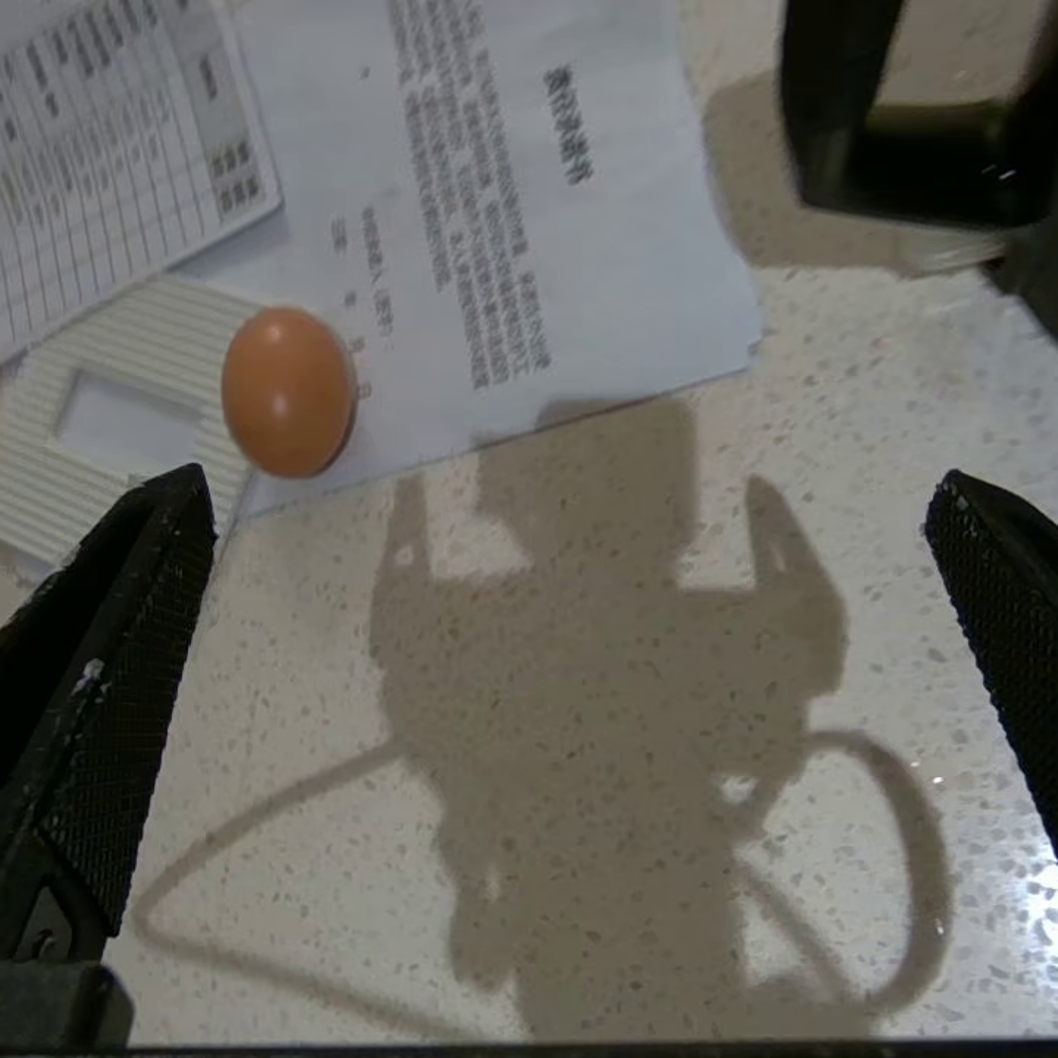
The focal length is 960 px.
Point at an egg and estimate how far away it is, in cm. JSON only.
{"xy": [288, 379], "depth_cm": 32.2}
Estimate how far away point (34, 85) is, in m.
0.43
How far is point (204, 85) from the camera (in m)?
0.40
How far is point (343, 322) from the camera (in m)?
0.36
